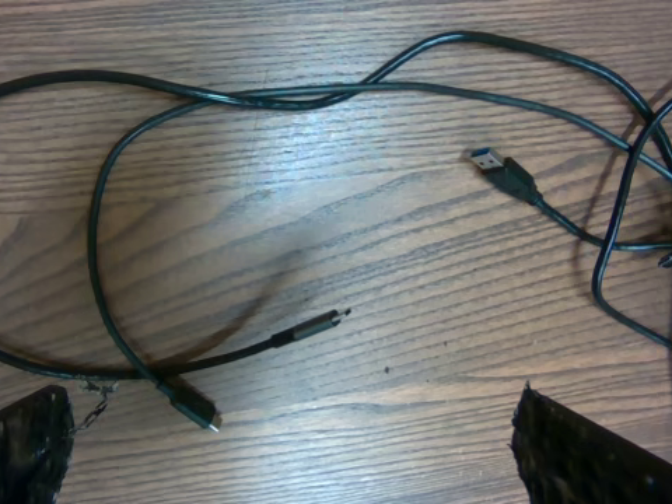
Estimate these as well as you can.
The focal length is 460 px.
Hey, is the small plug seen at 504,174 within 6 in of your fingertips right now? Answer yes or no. No.
